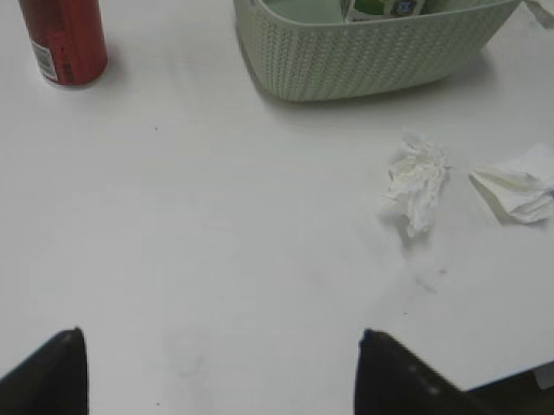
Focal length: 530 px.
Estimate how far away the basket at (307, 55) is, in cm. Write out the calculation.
Physical size ≈ 17.9 cm
Edges: (243, 44), (484, 44)
Size in pixels = 484 − 243 = 241 px
Distance from the camera = focal length × physical size / size in pixels = 530 × 17.9 / 241 = 39.4 cm
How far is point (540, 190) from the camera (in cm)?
39.1
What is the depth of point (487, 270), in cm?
36.9
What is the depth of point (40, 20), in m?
0.36
